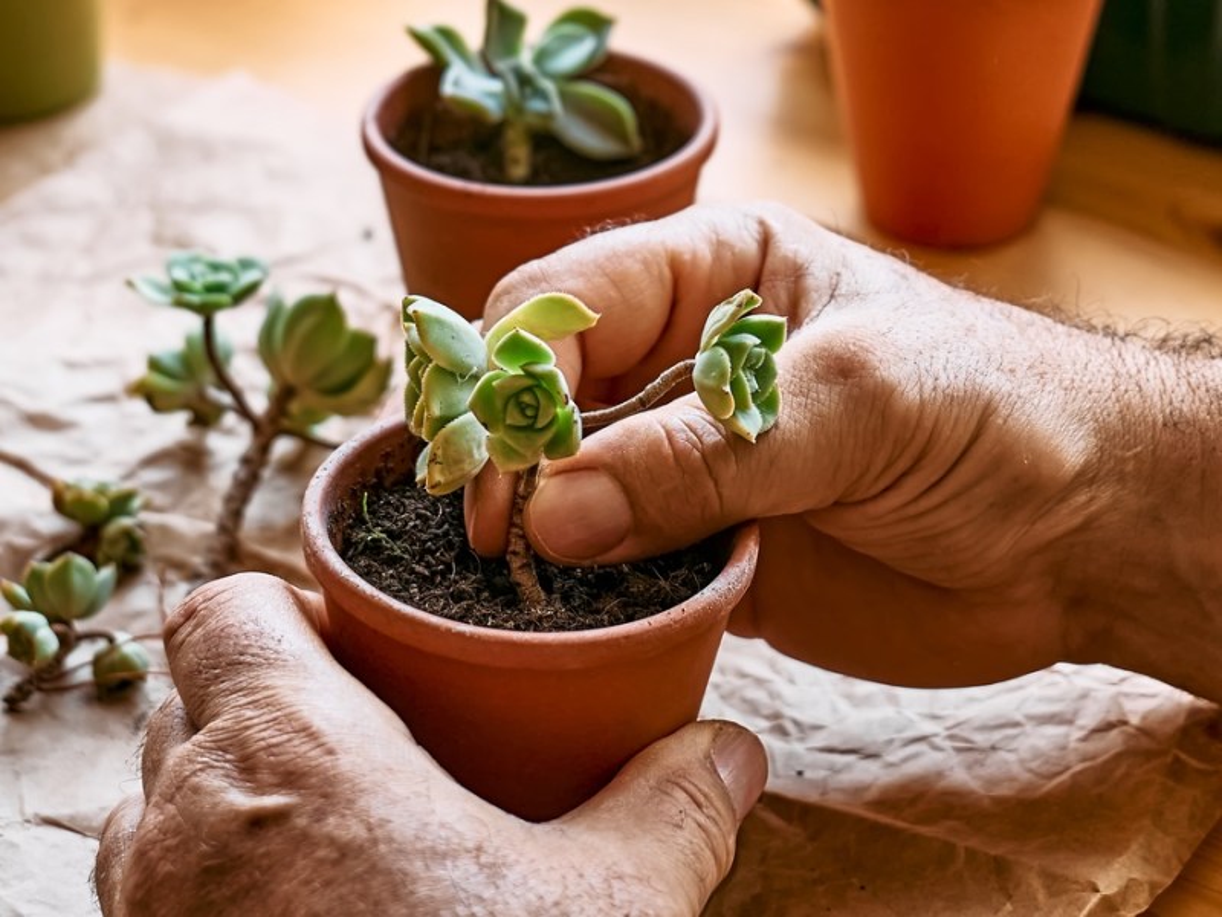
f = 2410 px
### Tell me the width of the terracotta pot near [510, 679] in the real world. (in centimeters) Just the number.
8.1

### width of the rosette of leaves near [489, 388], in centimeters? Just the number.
4.2

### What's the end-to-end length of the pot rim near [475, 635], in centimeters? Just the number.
8.4

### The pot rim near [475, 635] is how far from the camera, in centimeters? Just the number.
46.1

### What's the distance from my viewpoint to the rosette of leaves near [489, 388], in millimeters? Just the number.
447

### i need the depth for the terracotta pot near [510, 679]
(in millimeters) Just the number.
470

